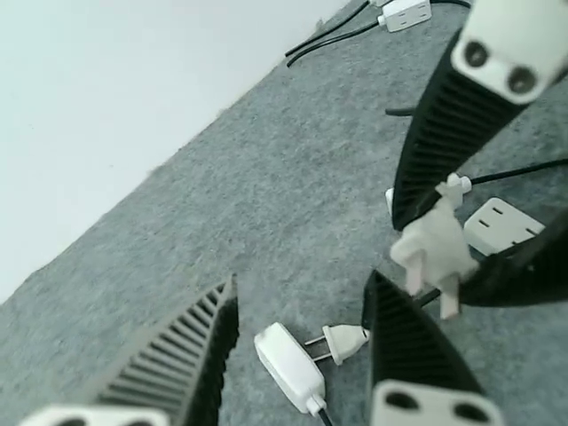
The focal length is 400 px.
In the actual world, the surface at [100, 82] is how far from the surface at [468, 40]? 42.8 cm.
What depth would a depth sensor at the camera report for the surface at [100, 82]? 43.2 cm.
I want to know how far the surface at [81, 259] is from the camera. 44.5 cm.
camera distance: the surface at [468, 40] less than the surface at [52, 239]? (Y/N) Y.
